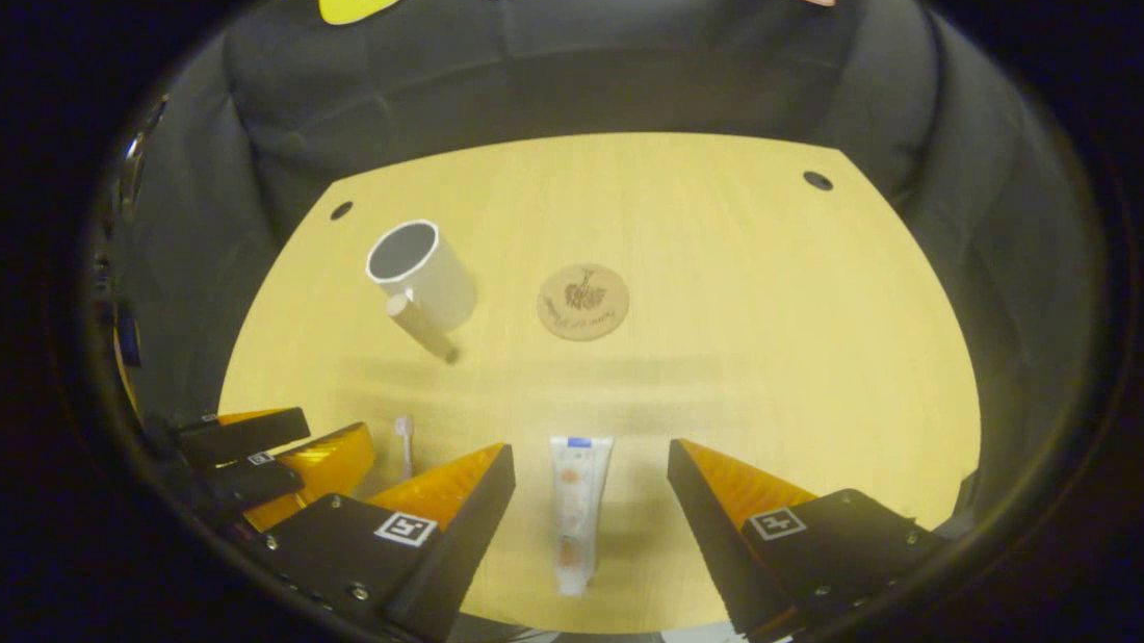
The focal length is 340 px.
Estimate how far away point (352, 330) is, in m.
0.246
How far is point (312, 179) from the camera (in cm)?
45.5
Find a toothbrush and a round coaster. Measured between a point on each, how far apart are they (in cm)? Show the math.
Toothbrush: at (407, 421), depth ~ 19.9 cm
Round coaster: at (582, 294), depth ~ 21.9 cm
Offset across the image ~ 15.1 cm
Depth offset = 21.9 - 19.9 = 2.0 cm
Total distance = sqrt(offset across the image**2 + depth offset**2) = sqrt(15.1**2 + 2.0**2) = 15.2 cm
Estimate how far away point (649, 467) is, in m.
0.168
